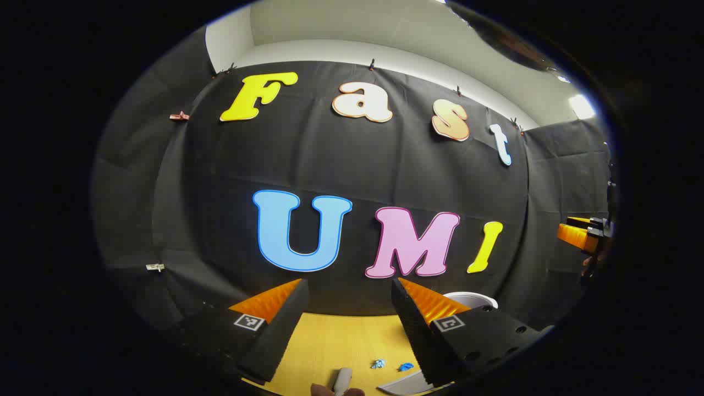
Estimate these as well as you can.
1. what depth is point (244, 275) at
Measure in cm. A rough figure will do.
It's roughly 48 centimetres from the lens.
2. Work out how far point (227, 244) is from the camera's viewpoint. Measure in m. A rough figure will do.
Looks like 0.48 metres.
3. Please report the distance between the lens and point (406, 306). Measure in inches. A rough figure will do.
The camera is 4 inches from point (406, 306).
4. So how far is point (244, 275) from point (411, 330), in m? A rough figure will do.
approx 0.61 metres
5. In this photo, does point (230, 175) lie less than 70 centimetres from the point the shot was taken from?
yes
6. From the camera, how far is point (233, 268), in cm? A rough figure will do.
Depth: 48 centimetres.
